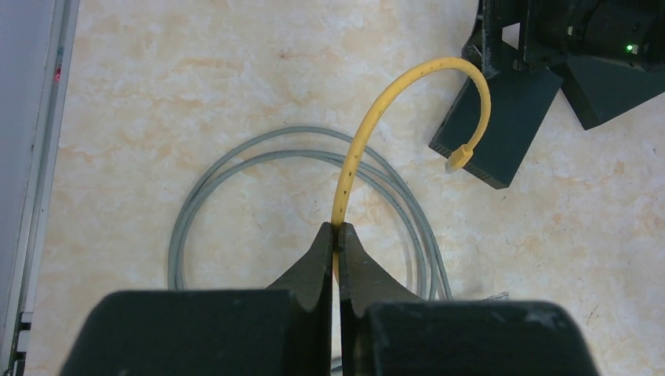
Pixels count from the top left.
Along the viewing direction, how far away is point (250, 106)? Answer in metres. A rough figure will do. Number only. 0.40
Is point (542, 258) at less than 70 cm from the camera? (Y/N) Y.
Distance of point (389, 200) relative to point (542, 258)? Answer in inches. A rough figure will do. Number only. 8
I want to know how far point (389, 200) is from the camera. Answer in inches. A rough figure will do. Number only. 15
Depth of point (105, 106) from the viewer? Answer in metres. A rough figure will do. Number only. 0.38
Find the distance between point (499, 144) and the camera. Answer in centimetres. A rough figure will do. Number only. 39
